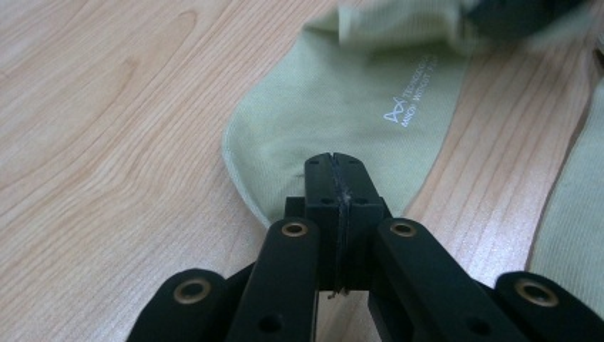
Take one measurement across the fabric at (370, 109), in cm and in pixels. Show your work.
Actual size ≈ 9.5 cm
Endpoints: (229, 123), (454, 101)
Size in pixels = sqrt((454 - 229)^2 + (123 - 101)^2) = 226 px
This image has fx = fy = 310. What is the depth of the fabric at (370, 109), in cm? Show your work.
Distance = focal length * actual size / size in pixels = 310 * 9.5 / 226 = 13.0 cm
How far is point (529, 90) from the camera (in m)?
0.132
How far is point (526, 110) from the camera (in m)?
0.127
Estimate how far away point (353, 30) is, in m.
0.133
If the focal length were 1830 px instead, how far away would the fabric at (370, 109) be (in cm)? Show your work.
Distance = focal length * actual size / size in pixels = 1830 * 9.5 / 226 = 76.9 cm
